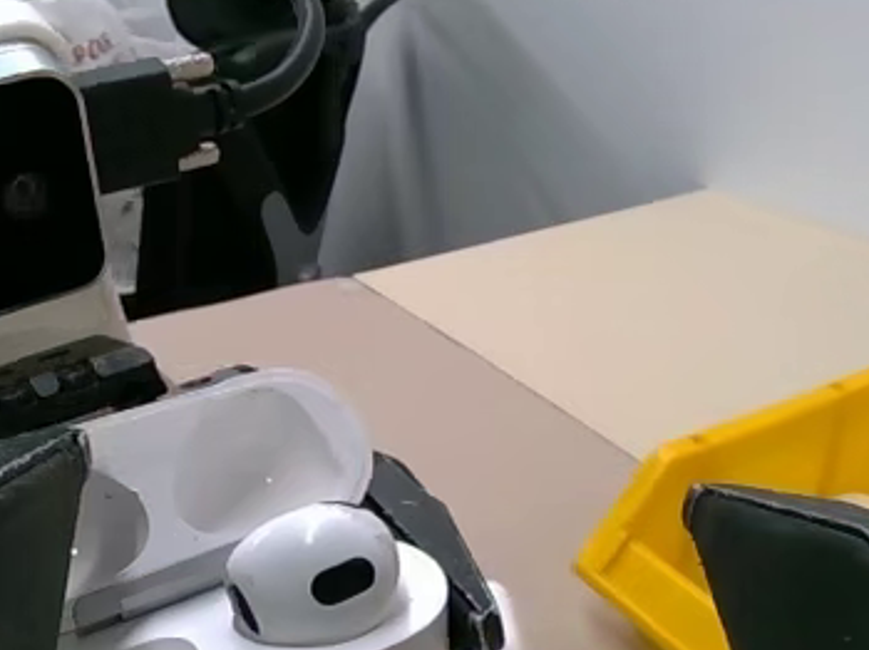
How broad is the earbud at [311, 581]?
0.019 metres.

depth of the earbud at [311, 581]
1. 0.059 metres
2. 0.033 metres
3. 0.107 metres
3.

